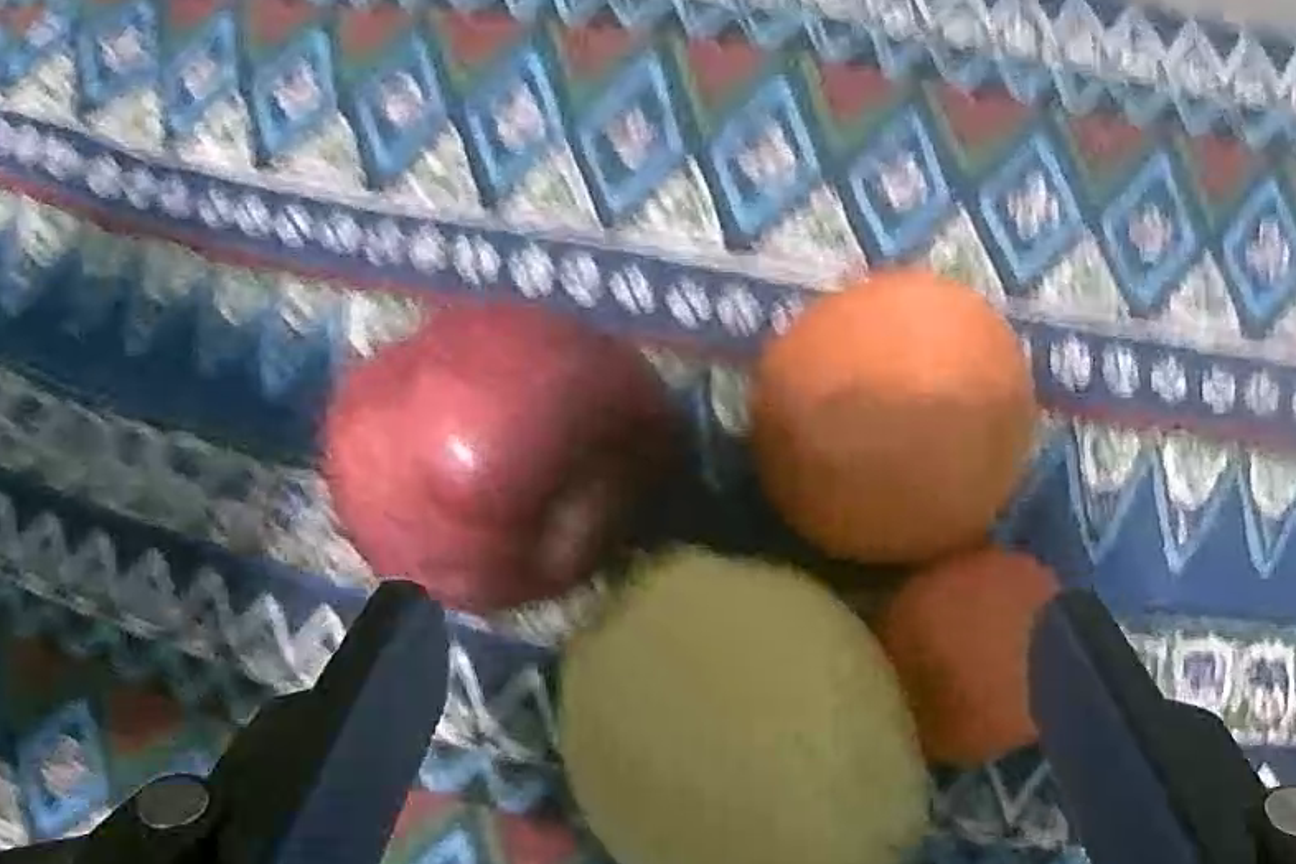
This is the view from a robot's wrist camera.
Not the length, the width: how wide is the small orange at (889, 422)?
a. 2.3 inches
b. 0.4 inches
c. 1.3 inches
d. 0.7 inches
a
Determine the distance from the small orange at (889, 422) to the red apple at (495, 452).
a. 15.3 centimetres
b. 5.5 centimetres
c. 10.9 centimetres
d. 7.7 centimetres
d
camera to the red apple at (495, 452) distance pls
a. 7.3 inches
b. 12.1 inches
a
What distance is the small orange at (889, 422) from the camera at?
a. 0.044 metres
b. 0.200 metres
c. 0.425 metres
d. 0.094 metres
b
